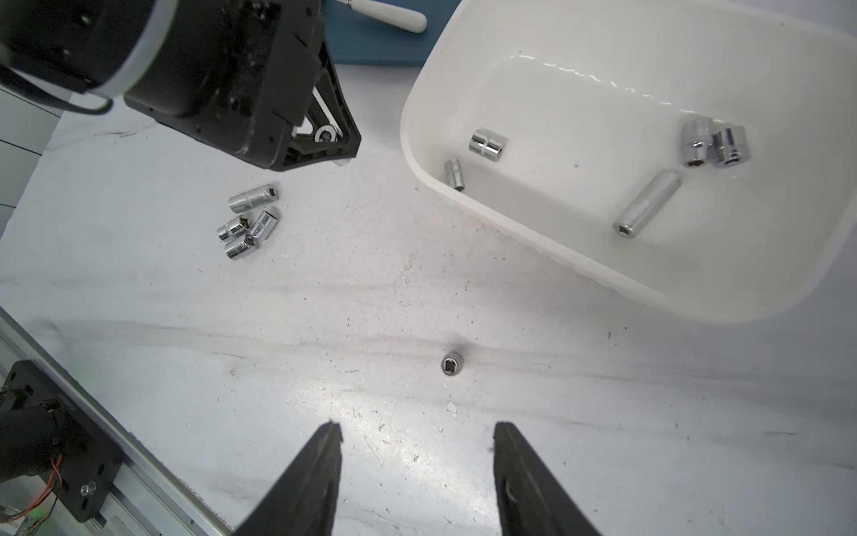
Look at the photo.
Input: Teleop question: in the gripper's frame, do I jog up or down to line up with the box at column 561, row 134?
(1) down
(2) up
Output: (2) up
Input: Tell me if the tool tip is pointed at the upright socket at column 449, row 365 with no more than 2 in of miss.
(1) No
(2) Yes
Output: (1) No
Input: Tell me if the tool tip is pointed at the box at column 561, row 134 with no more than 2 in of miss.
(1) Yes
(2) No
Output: (2) No
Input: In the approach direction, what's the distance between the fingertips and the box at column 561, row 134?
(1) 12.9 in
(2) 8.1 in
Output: (2) 8.1 in
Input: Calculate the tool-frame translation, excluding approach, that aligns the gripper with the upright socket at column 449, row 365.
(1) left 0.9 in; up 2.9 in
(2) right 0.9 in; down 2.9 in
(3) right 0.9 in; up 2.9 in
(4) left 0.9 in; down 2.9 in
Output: (2) right 0.9 in; down 2.9 in
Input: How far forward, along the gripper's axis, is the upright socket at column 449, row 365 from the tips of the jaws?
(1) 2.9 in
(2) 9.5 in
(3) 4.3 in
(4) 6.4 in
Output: (3) 4.3 in
